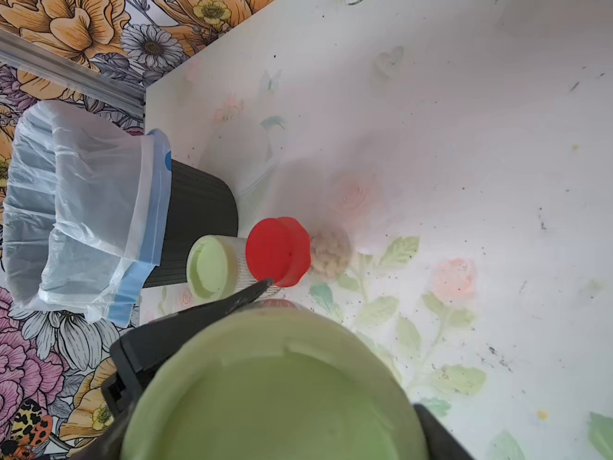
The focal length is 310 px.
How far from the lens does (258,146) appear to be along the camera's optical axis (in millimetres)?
515

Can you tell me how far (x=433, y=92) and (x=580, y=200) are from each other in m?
0.171

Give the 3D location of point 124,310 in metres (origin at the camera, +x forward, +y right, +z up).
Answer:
(0.361, -0.225, -0.094)

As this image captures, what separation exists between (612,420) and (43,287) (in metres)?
0.530

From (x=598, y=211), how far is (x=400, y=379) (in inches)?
9.24

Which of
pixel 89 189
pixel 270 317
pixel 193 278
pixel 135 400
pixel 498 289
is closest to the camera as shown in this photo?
pixel 270 317

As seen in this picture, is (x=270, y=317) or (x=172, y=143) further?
(x=172, y=143)

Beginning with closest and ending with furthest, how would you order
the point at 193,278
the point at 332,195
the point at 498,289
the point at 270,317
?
the point at 270,317 → the point at 498,289 → the point at 193,278 → the point at 332,195

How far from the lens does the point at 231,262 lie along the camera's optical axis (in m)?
0.349

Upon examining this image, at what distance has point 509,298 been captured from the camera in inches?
12.72

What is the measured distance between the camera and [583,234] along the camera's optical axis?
30.1 cm

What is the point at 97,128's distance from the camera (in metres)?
0.339

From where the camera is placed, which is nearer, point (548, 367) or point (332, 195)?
point (548, 367)

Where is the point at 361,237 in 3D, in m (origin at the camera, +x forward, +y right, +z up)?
(0.406, 0.067, -0.010)

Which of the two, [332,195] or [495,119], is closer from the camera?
[495,119]

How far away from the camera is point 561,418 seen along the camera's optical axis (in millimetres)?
296

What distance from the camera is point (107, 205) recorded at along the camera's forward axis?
0.306m

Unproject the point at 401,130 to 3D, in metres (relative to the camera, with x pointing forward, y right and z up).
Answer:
(0.392, 0.110, 0.110)

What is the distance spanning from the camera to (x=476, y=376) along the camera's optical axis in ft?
1.083

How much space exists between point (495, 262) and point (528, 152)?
10.3 cm

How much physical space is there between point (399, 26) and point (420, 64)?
58mm

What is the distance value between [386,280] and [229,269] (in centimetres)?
18.6

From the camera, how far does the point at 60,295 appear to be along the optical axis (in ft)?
1.013
